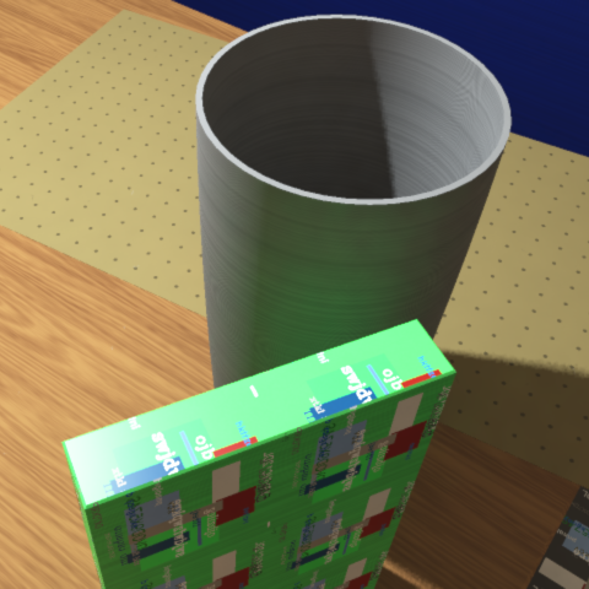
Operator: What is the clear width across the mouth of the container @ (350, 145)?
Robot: 108 mm.
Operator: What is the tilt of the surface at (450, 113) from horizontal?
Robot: 90°.
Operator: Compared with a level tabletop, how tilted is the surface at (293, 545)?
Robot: 90°.
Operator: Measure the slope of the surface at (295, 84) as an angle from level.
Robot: 89°.
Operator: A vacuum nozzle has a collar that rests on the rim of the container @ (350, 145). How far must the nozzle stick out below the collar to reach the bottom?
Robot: 198 mm.
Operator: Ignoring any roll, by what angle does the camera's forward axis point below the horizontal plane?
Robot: 49°.
